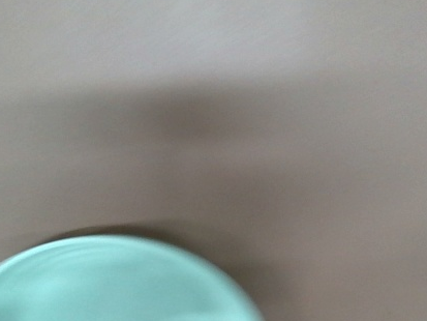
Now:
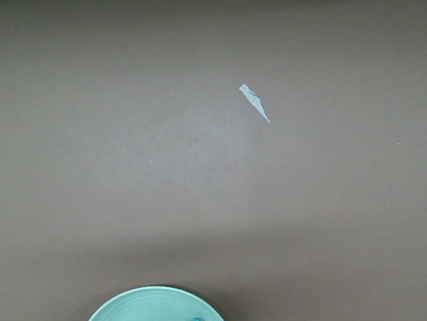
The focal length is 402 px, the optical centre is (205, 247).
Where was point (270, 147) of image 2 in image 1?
out of view
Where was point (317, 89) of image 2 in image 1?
out of view
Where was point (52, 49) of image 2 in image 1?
out of view
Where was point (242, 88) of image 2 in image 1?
out of view
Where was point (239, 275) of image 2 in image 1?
[283, 204]
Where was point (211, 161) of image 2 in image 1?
out of view
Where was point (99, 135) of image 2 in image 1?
out of view
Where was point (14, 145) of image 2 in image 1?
out of view
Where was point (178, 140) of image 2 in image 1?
out of view
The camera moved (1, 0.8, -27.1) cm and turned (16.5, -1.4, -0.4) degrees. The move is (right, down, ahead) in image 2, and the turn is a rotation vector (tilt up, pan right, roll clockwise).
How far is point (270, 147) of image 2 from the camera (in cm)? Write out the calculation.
Same point in image 1: out of view, so can't triangulate
Depth ~ 48.2 cm
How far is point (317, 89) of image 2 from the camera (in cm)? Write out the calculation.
Same point in image 1: out of view, so can't triangulate
Depth ~ 47.3 cm
